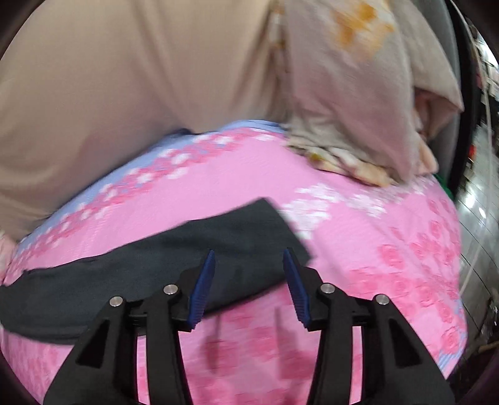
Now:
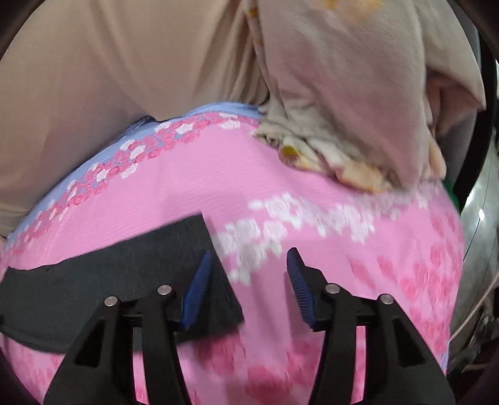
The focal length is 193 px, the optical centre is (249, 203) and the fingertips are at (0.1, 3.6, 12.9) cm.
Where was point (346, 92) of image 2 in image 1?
[356, 111]
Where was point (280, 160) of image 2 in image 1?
[308, 164]
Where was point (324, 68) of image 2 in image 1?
[340, 93]
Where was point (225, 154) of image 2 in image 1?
[265, 160]
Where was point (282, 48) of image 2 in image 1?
[307, 76]
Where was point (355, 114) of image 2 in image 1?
[363, 127]
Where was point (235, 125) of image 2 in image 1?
[268, 138]
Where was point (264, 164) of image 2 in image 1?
[297, 167]
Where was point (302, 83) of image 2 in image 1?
[323, 105]
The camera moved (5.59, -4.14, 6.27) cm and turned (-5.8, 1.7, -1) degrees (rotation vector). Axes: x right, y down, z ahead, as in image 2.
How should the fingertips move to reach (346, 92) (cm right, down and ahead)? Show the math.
Same point in image 1: (356, 111)
Lens distortion: too large to triangulate
Estimated depth ≈ 17.2 cm
Right of the camera ≈ 11.1 cm
Down from the camera ≈ -12.6 cm
Offset = (right, down, depth) − fingertips = (11.1, -12.6, 17.2) − (0.1, 3.6, 12.9) = (11.0, -16.2, 4.3) cm
If I closed now, would that point be between the fingertips? no
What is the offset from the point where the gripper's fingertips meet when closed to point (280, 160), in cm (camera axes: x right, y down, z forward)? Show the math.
Same point in image 1: (308, 164)
Lens distortion: too large to triangulate
Estimated depth ≈ 26.1 cm
Right of the camera ≈ 4.4 cm
Down from the camera ≈ -6.1 cm
Offset = (right, down, depth) − fingertips = (4.4, -6.1, 26.1) − (0.1, 3.6, 12.9) = (4.3, -9.7, 13.2) cm
If I closed now, would that point be between the fingertips? no
